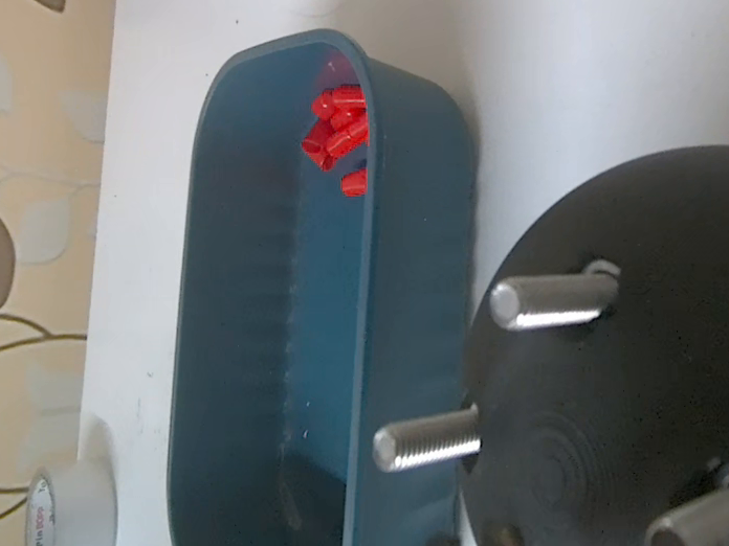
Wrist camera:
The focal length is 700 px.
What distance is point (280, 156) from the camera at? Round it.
40 centimetres
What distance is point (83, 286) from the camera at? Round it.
80 centimetres
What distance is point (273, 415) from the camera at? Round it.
42 centimetres
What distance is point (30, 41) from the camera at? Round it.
75 centimetres
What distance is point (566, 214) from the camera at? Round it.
14 centimetres
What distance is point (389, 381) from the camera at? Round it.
27 centimetres
